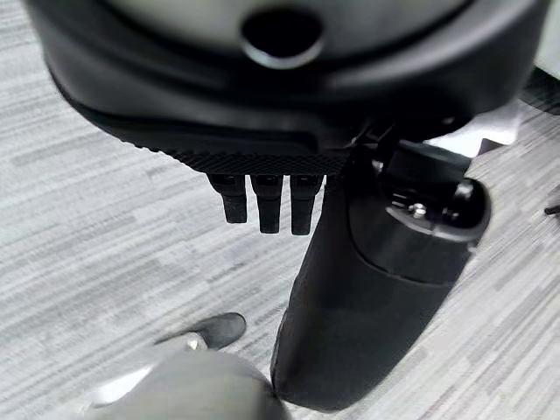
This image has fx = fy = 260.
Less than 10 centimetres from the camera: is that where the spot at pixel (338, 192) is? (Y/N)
Y
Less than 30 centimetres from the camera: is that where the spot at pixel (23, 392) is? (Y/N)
N
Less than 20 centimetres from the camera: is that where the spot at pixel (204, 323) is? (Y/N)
N
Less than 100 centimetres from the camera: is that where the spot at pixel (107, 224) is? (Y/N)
Y
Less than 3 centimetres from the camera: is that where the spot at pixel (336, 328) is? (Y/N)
N
